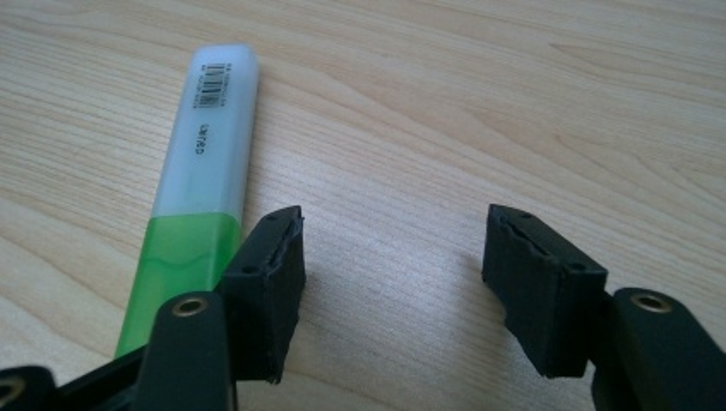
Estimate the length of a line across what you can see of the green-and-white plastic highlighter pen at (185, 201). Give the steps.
True size: about 2.6 cm
Edge pixels: (155, 193), (240, 215)
Size in pixels = sqrt((240 - 155)^2 + (215 - 193)^2) = 88 px
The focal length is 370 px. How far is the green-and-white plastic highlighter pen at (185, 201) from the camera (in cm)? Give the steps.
Distance from the camera = focal length * true size / size in pixels = 370 * 2.6 / 88 = 10.9 cm
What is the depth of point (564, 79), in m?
0.155
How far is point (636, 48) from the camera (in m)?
0.167
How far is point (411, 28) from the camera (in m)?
0.174
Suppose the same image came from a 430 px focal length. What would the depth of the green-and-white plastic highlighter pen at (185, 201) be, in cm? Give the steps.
Distance from the camera = focal length * true size / size in pixels = 430 * 2.6 / 88 = 12.7 cm
